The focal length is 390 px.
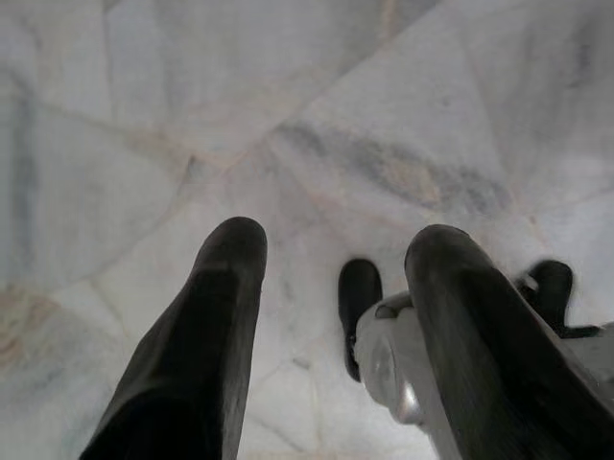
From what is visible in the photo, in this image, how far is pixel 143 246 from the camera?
63.9 centimetres

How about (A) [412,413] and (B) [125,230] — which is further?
(B) [125,230]

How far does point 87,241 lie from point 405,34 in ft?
1.995

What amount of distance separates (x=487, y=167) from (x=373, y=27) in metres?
0.280

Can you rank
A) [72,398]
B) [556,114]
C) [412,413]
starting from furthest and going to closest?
[72,398] → [556,114] → [412,413]

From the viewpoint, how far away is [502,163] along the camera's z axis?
60.0 cm

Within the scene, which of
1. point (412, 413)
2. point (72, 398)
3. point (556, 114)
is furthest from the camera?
point (72, 398)

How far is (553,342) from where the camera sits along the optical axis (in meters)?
0.064

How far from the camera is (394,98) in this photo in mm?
606

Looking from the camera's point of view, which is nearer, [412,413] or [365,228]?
[412,413]

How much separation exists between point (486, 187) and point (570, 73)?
0.210m

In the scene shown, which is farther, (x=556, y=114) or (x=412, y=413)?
(x=556, y=114)

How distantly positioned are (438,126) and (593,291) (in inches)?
13.85

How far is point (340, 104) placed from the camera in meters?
0.612

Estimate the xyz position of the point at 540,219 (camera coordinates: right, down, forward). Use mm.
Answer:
(356, -16, 601)

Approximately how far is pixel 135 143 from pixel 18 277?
30.1 centimetres

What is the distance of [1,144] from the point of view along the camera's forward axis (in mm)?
644

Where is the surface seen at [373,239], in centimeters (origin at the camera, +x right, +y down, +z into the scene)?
(10.0, 1.4, 61.7)

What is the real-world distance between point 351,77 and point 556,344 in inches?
23.75

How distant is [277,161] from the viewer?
622mm

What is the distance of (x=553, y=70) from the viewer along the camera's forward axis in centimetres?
58.9

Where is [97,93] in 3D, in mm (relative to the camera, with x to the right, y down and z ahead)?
(-348, -224, 636)

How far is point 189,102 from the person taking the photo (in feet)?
2.057
